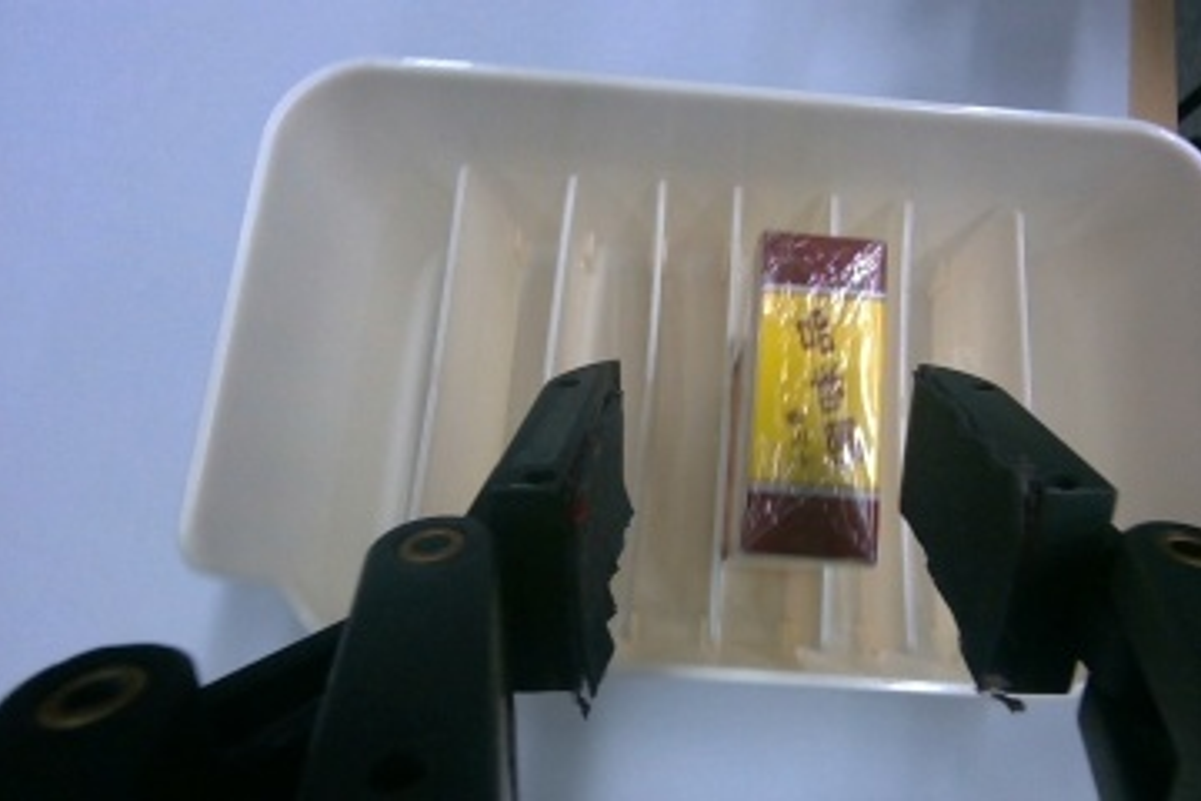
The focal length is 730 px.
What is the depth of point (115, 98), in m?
0.277
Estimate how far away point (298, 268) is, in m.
0.180
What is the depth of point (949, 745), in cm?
23.1
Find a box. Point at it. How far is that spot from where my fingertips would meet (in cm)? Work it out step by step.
Where the fingertips would meet: pixel (762, 449), depth ~ 11.4 cm
Box: pixel (812, 395), depth ~ 12.4 cm
Ahead = object depth - fingertip depth = 12.4 - 11.4 = 1.0 cm
Right of the fingertips ~ 0.9 cm
Down from the fingertips ~ -0.8 cm
Total distance = sqrt(ahead**2 + right**2 + down**2) = sqrt(1.0**2 + 0.9**2 + (-0.8)**2) = 1.6 cm
